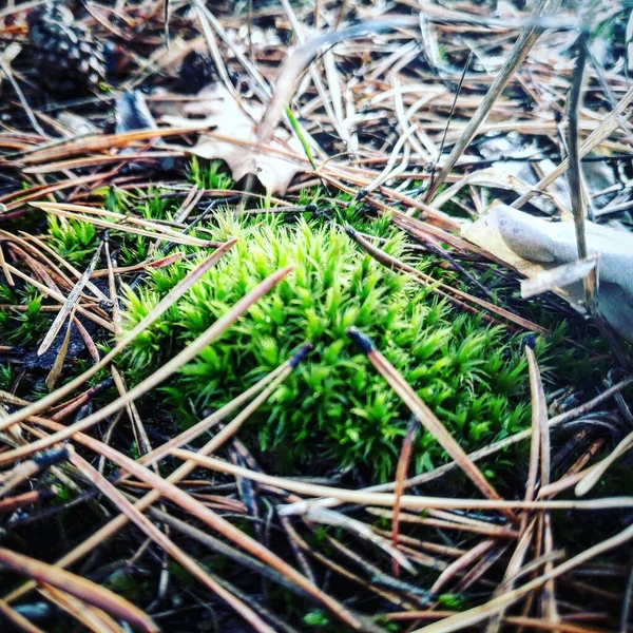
Q: What's the camera depth reading for the green moss clump @ (333, 370)?
A: It's roughly 14.9 cm from the lens.
Q: Next: overall length of the green moss clump @ (333, 370).
A: Best guess, 10.5 cm.
Q: I need the actual distance from the green moss clump @ (333, 370) to the dead leaf @ (242, 140), not the on-screen one.
A: 10.7 cm
